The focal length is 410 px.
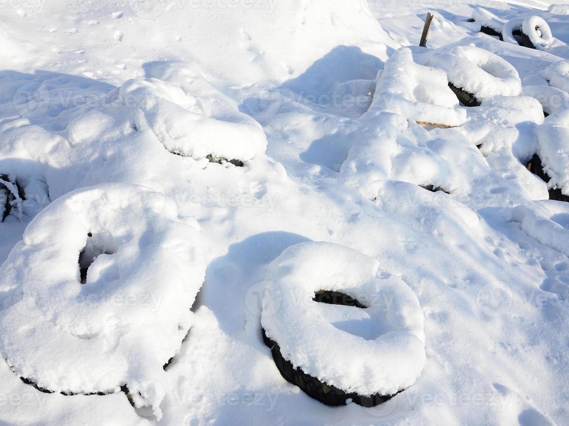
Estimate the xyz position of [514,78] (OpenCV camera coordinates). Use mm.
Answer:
(3420, -2004, 5993)

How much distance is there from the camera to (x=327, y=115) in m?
4.91

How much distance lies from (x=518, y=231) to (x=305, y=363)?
109 inches

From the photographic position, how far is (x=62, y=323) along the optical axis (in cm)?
241

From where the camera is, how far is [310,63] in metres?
6.32

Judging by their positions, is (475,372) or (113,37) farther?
(113,37)

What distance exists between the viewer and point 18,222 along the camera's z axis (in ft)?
11.1

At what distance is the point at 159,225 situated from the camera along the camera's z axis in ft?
9.49

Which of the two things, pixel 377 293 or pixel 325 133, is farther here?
pixel 325 133

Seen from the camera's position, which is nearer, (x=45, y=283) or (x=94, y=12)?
(x=45, y=283)

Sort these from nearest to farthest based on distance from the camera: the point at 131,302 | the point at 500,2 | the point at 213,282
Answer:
the point at 131,302, the point at 213,282, the point at 500,2

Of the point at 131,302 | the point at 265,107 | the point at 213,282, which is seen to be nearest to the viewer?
the point at 131,302

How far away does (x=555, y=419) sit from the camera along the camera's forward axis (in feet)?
8.87

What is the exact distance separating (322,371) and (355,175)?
7.04 feet

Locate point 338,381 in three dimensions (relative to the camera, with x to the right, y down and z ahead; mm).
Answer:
(322, 998, 2404)

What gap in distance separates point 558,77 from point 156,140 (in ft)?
21.3

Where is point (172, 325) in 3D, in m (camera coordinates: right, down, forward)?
(-0.70, 0.71, 2.59)

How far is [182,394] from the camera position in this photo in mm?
2455

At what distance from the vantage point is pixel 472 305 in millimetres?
3206

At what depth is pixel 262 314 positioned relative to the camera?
273 cm

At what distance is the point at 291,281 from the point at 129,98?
2.33m

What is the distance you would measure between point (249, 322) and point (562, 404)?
7.33ft

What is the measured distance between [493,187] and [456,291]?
1.65m
